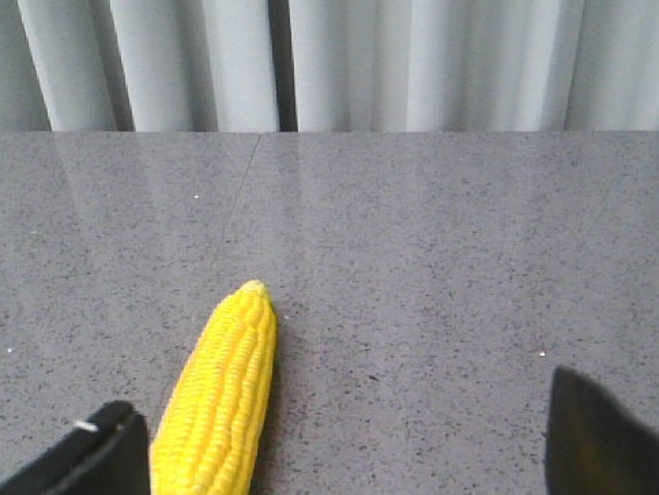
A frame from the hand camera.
Q1. From the camera, how far is pixel (x=196, y=93)? Use a full sentence.
A1. From where the picture was taken, pixel (x=196, y=93) is about 28.3 inches away.

Q2. What distance is pixel (x=3, y=209) from the camera at? Use a full sentence.
A2. From where the picture was taken, pixel (x=3, y=209) is about 23.0 inches away.

Q3. Which is at less depth: pixel (x=511, y=63) or pixel (x=417, y=456)? Use a full sentence.
A3. Out of pixel (x=511, y=63) and pixel (x=417, y=456), closest to the camera is pixel (x=417, y=456).

Q4. Does pixel (x=612, y=337) fall at a range of less than 36 inches from the camera?
A4. yes

Q5. Need depth of pixel (x=599, y=18) from the camera. Use a full sentence.
A5. The depth at pixel (x=599, y=18) is 25.4 inches.

Q6. I'd like the distance from the camera to pixel (x=203, y=36). Use a full sentence.
A6. The photo places pixel (x=203, y=36) at a depth of 26.9 inches.

Q7. Please give distance of pixel (x=511, y=63) from pixel (x=612, y=337). Use a full sentence.
A7. The Euclidean distance from pixel (x=511, y=63) to pixel (x=612, y=337) measures 13.4 inches.

